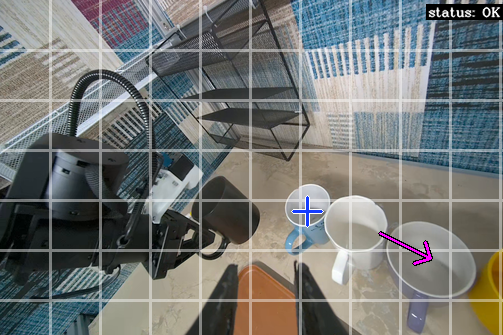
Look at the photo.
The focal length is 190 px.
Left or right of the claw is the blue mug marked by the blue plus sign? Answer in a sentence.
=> Relative to my fingers, the blue mug marked by the blue plus sign is on my right.
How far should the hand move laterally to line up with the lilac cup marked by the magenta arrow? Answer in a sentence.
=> Centering the tool tip on the lilac cup marked by the magenta arrow calls for a sideways translation of 26.2 cm right.
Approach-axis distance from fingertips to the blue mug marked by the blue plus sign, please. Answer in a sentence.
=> The gripper's remaining advance to be level with the blue mug marked by the blue plus sign is 25.3 cm.
